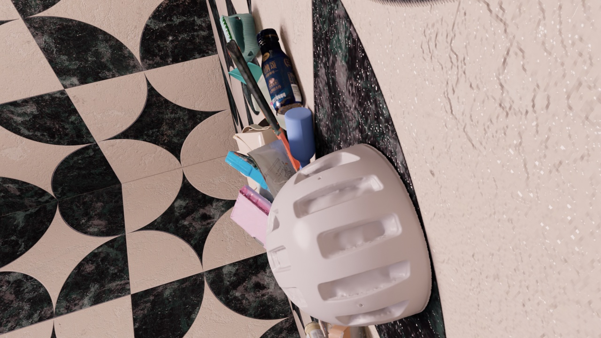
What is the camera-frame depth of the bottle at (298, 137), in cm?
78.7
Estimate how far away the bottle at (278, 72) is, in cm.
79.9
